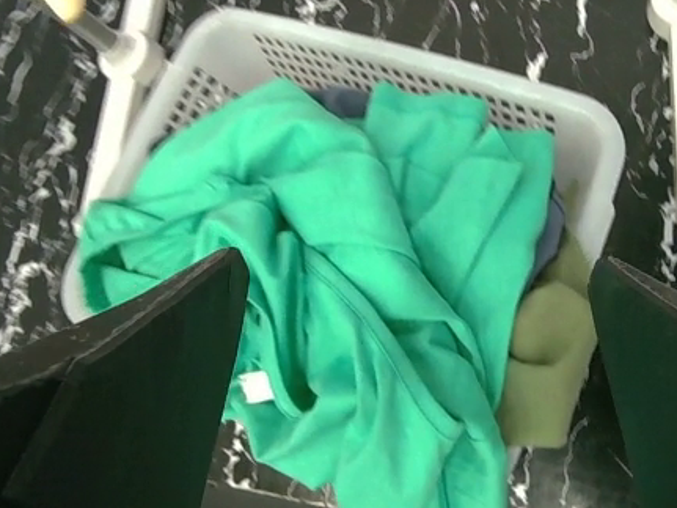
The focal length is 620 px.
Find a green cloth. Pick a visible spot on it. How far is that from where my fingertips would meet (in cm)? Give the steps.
Where the fingertips would meet: at (412, 274), depth ≈ 14.9 cm
Green cloth: at (555, 337), depth ≈ 31.3 cm
Forward = object depth - fingertip depth = 31.3 - 14.9 = 16.4 cm
Right of the fingertips ≈ 7.1 cm
Down from the fingertips ≈ 5.4 cm
Straight-line distance = √(forward² + right² + down²) = √(16.4² + 7.1² + 5.4²) = 18.7 cm
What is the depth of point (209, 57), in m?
0.49
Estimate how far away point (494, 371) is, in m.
0.31
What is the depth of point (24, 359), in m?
0.09
